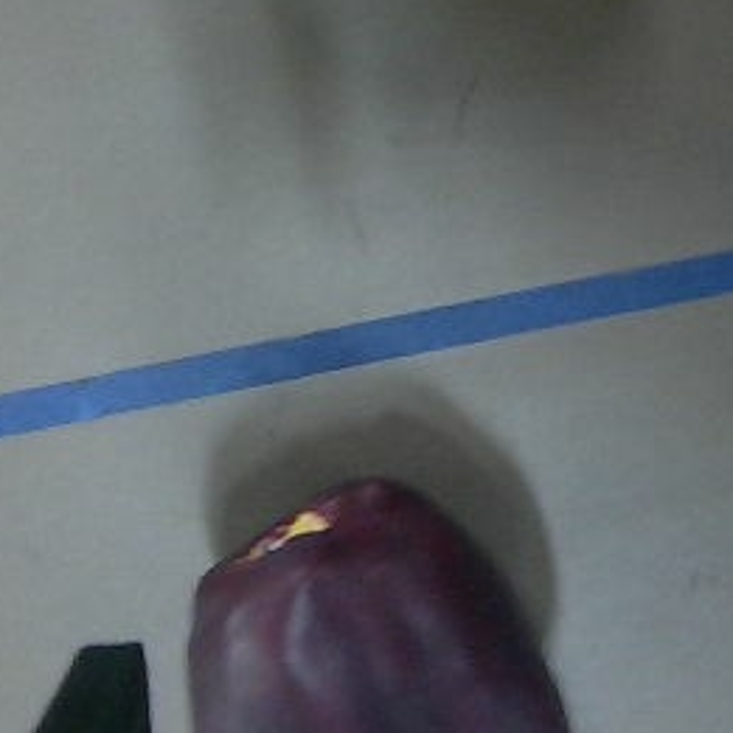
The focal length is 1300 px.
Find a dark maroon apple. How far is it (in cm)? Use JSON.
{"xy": [377, 700], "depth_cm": 24.4}
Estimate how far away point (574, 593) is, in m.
0.304
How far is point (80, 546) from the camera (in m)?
0.300
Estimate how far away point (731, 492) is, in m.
0.298
